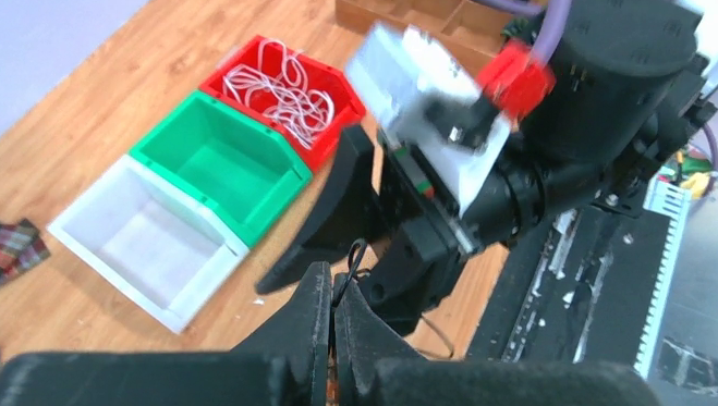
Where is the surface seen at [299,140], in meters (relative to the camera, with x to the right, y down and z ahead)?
(-0.079, -0.081, 0.618)

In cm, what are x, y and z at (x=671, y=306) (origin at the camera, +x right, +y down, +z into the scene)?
(33.7, 11.2, 51.8)

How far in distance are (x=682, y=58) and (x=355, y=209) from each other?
15.6 cm

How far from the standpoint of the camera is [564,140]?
0.739 feet

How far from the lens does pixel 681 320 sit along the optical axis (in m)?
0.509

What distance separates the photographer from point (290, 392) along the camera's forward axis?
41 mm

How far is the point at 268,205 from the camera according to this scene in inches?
21.37

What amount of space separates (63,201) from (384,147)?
54.6 cm

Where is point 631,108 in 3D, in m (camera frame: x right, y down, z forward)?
(0.114, -0.040, 0.203)

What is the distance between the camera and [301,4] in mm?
789

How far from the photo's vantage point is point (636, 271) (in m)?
0.537

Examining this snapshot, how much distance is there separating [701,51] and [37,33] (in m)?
0.770

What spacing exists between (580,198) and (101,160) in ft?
1.984

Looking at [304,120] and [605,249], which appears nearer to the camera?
[605,249]

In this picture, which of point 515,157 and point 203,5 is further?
point 203,5

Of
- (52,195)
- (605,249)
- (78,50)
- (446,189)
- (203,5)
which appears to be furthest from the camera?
(203,5)

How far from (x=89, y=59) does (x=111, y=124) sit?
0.507 ft

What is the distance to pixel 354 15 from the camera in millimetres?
732

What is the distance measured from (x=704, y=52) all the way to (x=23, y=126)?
79.1 centimetres

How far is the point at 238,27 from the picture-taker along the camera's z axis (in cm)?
76.5

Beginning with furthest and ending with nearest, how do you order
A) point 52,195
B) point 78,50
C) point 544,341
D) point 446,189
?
point 78,50 > point 52,195 > point 544,341 > point 446,189

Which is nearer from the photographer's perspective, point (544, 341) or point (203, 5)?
point (544, 341)

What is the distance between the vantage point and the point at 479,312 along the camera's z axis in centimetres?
52.1
